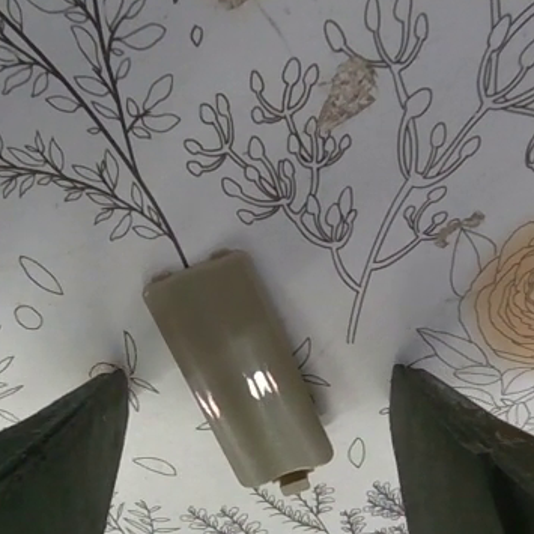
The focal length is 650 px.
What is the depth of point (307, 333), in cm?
14.4
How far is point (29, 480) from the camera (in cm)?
8.8
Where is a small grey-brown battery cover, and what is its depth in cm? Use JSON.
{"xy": [211, 309], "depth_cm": 13.5}
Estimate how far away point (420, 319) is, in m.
0.14
